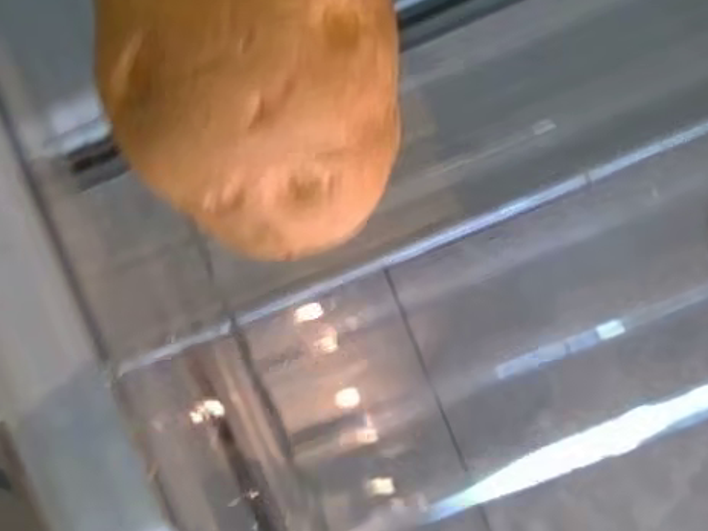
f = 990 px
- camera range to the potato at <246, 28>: 0.181 meters.
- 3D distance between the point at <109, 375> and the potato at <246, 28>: 0.078 meters.
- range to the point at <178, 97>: 0.185 meters.
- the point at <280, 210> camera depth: 0.197 meters.
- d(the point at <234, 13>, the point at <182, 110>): 0.021 meters.
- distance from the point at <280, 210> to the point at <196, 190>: 0.017 meters.
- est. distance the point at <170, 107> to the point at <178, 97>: 0.003 meters.
